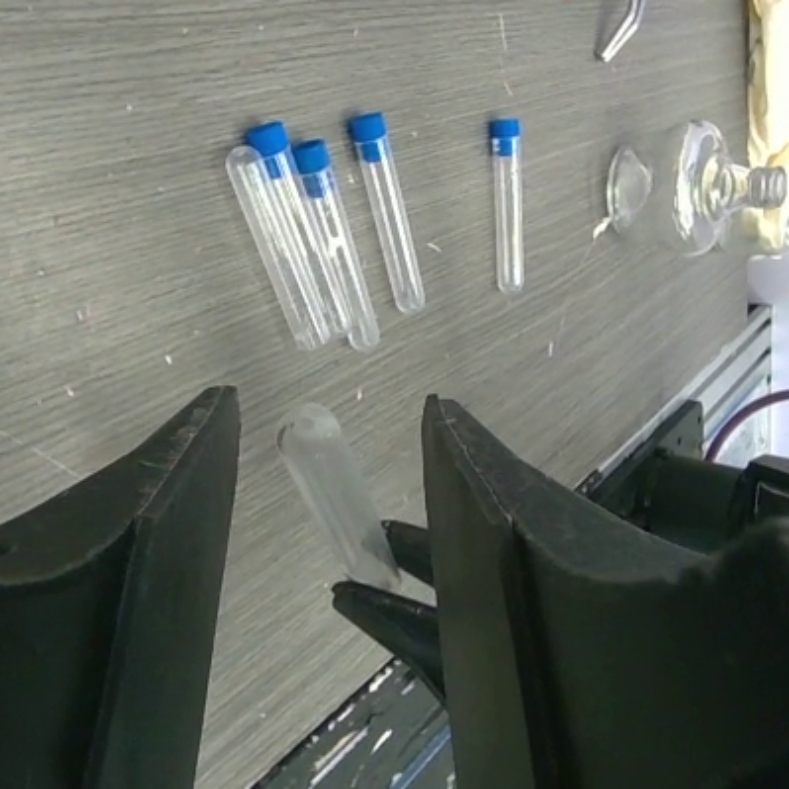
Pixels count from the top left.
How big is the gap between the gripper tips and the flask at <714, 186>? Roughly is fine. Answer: 15 inches
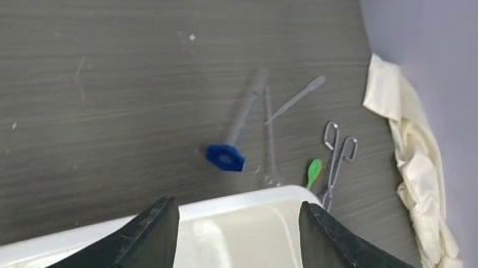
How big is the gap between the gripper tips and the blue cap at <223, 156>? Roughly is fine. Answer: 15 inches
